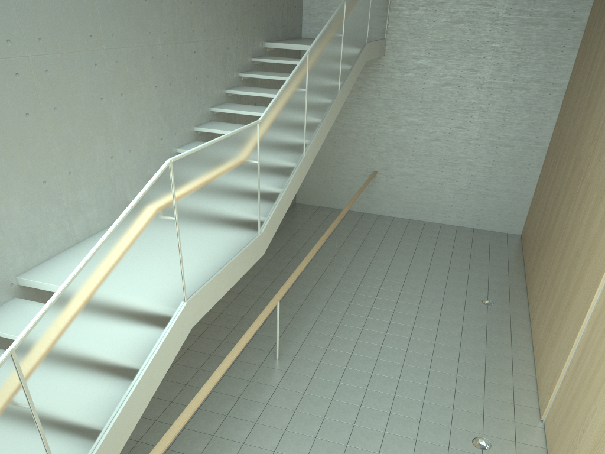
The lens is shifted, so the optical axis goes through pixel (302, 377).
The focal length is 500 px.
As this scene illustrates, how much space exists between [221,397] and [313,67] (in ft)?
12.3

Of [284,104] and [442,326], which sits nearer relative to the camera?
[284,104]

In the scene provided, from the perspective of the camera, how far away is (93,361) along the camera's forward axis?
288 cm

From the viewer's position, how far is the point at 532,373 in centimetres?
611

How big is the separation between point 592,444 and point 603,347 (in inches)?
33.7

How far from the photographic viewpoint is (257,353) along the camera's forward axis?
6.20 metres

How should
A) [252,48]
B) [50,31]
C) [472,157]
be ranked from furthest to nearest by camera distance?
[472,157]
[252,48]
[50,31]

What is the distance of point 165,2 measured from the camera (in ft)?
17.2

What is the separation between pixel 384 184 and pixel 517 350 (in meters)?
5.25

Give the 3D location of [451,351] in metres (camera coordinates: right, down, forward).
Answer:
(1.91, -0.33, 6.43)

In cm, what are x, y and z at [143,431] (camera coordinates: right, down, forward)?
(-159, 54, 501)

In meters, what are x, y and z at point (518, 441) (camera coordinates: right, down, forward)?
(2.20, 0.65, 5.12)

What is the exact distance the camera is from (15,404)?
2.39m

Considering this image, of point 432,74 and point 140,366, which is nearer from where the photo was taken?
point 140,366

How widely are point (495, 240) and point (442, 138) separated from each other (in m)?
2.16

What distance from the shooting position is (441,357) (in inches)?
248

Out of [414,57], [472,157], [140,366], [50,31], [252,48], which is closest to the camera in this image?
[140,366]

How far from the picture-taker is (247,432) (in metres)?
5.06

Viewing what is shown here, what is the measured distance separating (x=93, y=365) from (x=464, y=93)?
8.81m

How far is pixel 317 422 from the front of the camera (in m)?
5.22

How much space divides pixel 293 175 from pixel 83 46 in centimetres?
225

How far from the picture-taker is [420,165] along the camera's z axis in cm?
978

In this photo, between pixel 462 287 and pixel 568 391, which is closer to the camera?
pixel 568 391
